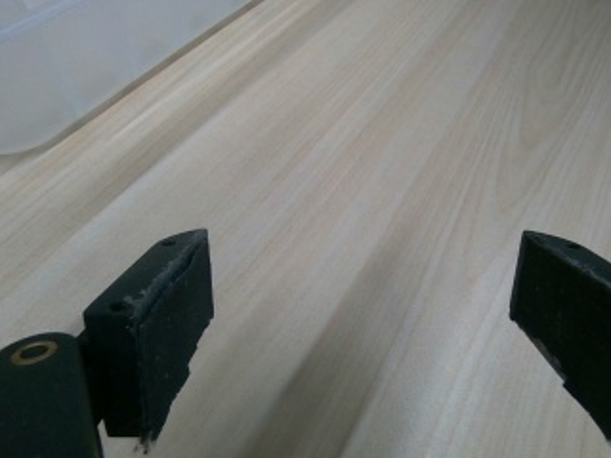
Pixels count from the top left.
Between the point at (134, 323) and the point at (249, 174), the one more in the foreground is the point at (134, 323).
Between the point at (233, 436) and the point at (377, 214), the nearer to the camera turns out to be the point at (233, 436).
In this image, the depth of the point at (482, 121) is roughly 19.5 cm.
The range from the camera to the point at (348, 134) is 17.6 cm.
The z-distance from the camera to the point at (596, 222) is 18.1 cm.
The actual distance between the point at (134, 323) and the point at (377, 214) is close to 11.3 cm.
